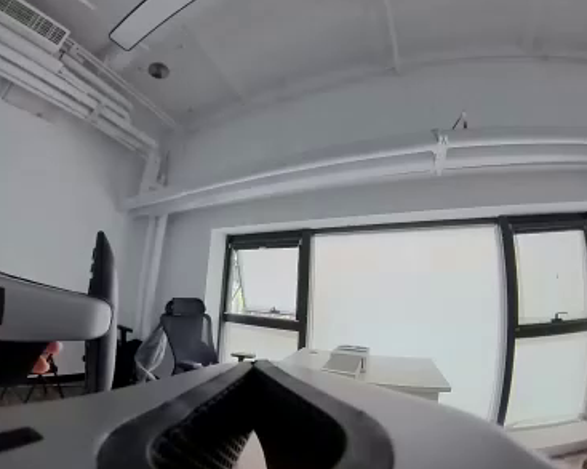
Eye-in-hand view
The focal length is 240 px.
Depth of point (181, 279) from the viewer? I need it in m. A rough figure will do.
=> Somewhere near 2.3 m.
Point (234, 125) or point (183, 319), farther from camera?
=> Point (234, 125).
How much distance separates the camera from point (197, 314)? I need it in m. A rough figure will do.
=> Estimated at 2.0 m.
Calculate the distance from point (197, 314) to point (181, 279). I need it in m. A rough figure will do.
=> Looks like 0.5 m.
Now determine: point (359, 290) or point (173, 234), which is farther from the camera?
=> Farther: point (173, 234)
Give me the depth of point (75, 212). I need it in m. A rough figure will do.
=> 1.9 m or so.
If you stretched a string from point (234, 125) straight to point (183, 319), how long would it be? I need it in m. A rough figure will do.
=> Close to 2.0 m.
